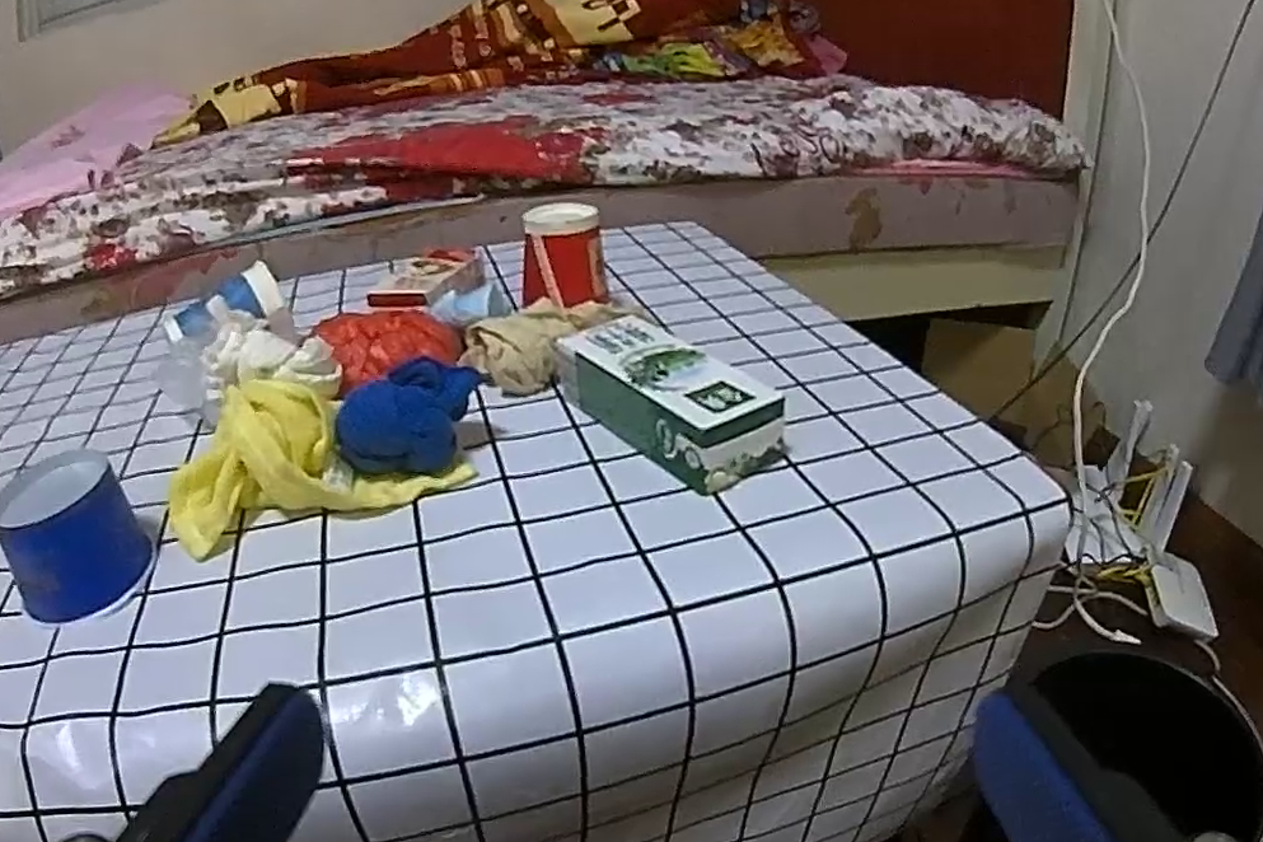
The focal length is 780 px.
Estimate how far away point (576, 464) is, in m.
0.392
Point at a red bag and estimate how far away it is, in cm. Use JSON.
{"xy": [372, 340], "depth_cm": 44.3}
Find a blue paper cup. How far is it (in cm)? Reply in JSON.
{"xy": [75, 547], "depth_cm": 27.6}
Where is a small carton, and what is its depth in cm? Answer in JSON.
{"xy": [703, 420], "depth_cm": 35.0}
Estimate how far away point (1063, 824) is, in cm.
8.0
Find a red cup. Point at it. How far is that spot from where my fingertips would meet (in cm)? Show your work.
Where the fingertips would meet: pixel (641, 668), depth ~ 13.1 cm
Red cup: pixel (562, 237), depth ~ 49.6 cm
Ahead = object depth - fingertip depth = 49.6 - 13.1 = 36.5 cm
Right of the fingertips ~ -5.2 cm
Down from the fingertips ~ -18.5 cm
Straight-line distance = sqrt(ahead**2 + right**2 + down**2) = sqrt(36.5**2 + (-5.2)**2 + (-18.5)**2) = 41.2 cm
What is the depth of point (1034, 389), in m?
1.170
